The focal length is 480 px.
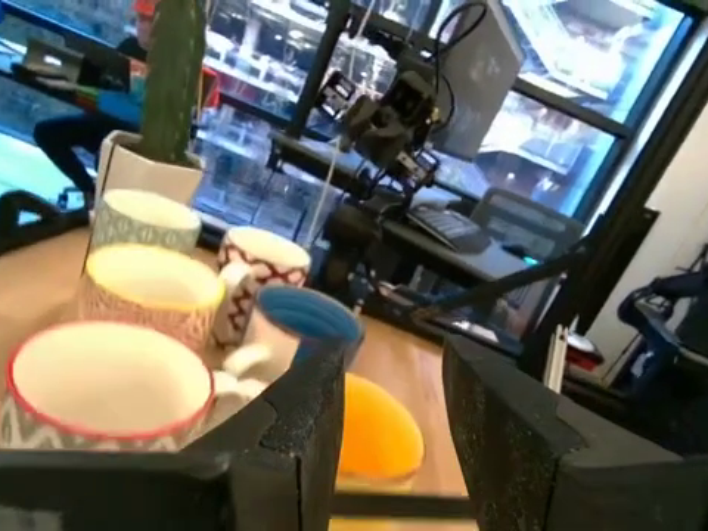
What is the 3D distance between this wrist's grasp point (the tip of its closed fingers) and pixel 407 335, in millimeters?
709

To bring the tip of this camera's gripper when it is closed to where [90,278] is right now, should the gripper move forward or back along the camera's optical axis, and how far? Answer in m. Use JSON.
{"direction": "forward", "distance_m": 0.168}

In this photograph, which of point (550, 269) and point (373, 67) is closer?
point (550, 269)

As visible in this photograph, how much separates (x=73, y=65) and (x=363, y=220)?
1984mm

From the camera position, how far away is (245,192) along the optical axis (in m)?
3.601

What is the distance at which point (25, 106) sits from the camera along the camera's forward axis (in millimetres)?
3235

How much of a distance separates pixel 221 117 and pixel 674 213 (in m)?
3.303

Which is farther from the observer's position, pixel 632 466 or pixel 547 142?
pixel 547 142

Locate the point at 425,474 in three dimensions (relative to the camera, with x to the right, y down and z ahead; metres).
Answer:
(0.073, 0.213, 0.485)

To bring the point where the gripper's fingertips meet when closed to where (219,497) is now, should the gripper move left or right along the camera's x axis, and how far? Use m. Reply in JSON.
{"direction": "left", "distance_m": 0.019}

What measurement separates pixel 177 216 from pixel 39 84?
1.938m

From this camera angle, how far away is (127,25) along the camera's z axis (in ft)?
10.349

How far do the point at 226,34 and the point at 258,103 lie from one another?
512 mm

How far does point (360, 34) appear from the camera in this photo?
1.431 m

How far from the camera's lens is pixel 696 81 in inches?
25.59

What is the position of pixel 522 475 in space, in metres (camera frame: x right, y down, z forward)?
(0.024, 0.030, 0.067)

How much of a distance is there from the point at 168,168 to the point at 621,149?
3.675 metres

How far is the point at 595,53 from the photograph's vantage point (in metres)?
3.404

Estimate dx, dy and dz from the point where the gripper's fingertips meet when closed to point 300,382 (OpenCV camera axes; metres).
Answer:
(-0.018, -0.001, -0.030)

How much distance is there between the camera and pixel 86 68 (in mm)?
2086

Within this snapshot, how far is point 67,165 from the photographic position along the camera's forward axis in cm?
284.8

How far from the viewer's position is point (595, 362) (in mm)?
3459

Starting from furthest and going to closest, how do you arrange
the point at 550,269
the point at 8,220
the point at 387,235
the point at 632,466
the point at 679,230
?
the point at 679,230 → the point at 387,235 → the point at 550,269 → the point at 8,220 → the point at 632,466

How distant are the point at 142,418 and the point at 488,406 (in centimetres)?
22.5

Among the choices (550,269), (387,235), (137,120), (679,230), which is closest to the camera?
(550,269)

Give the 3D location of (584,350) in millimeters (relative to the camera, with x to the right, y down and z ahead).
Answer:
(1670, 615, 3458)

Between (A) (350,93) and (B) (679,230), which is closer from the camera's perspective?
(A) (350,93)
